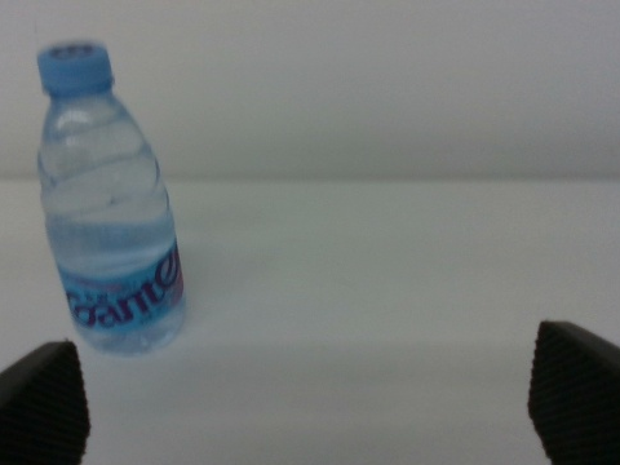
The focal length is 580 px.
Horizontal side of the fingertips where the blue label located at <119, 304> appears: left
To be horizontally centred in the photo, the bottle located at <136, 257> would need to move right.
